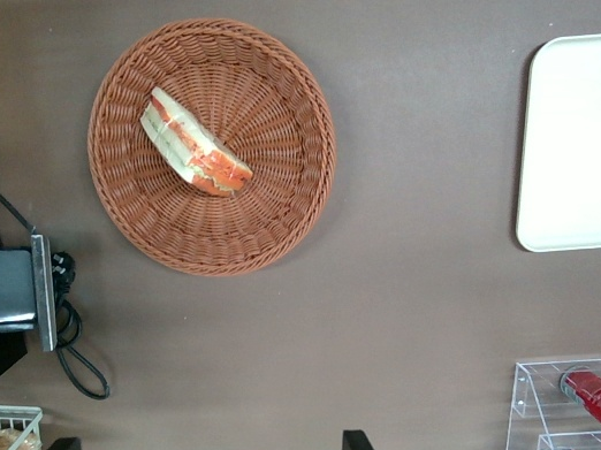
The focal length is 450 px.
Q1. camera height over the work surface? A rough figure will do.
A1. Roughly 0.60 meters.

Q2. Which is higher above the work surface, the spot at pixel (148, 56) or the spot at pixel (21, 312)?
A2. The spot at pixel (21, 312).

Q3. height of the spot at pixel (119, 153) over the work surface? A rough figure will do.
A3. Roughly 0.03 meters.

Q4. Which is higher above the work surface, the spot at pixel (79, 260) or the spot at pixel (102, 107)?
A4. The spot at pixel (102, 107).

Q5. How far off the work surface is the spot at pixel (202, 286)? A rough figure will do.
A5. Roughly 0.00 meters.

